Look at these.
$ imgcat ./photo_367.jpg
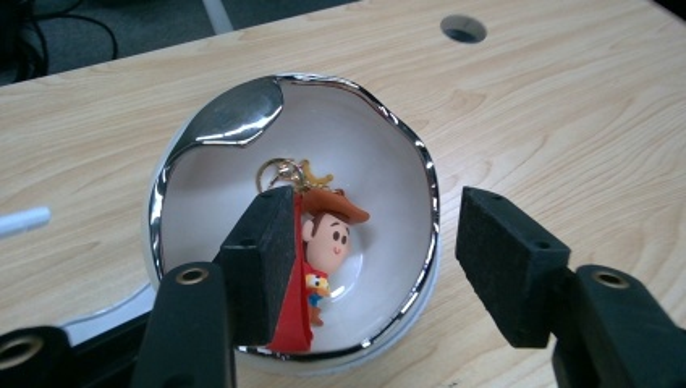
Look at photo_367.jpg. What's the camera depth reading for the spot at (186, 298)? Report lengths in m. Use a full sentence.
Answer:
From the lens, the spot at (186, 298) is about 0.061 m away.
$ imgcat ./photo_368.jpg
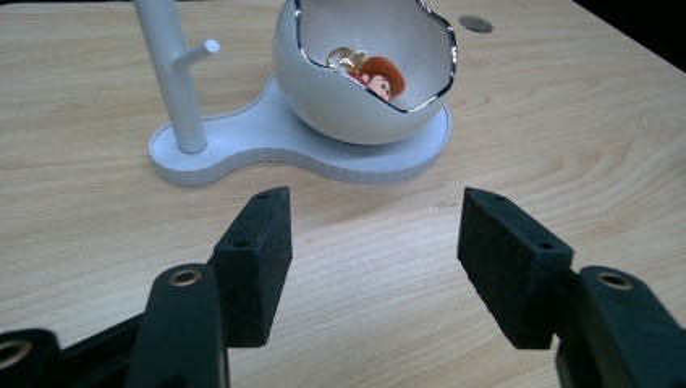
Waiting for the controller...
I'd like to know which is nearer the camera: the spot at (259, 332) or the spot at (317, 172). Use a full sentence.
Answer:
Of the spot at (259, 332) and the spot at (317, 172), nearest the camera position is the spot at (259, 332).
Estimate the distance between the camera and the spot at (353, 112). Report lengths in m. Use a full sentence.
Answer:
The spot at (353, 112) appears at a camera distance of 0.256 m.
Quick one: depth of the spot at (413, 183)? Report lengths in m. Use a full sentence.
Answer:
The spot at (413, 183) sits 0.322 m from the camera.
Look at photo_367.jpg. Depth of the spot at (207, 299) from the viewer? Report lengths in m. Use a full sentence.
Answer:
The spot at (207, 299) is at a depth of 0.060 m.
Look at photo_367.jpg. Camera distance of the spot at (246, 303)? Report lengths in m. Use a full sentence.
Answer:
The spot at (246, 303) sits 0.074 m from the camera.
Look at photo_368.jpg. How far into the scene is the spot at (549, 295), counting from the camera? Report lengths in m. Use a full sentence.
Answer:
Judging by eye, the spot at (549, 295) is 0.074 m from the camera.
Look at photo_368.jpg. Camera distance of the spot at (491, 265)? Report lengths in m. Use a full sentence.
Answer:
The spot at (491, 265) sits 0.088 m from the camera.
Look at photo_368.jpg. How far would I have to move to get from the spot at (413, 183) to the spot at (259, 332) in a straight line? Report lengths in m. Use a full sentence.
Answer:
The spot at (413, 183) and the spot at (259, 332) sit about 0.262 m from each other.
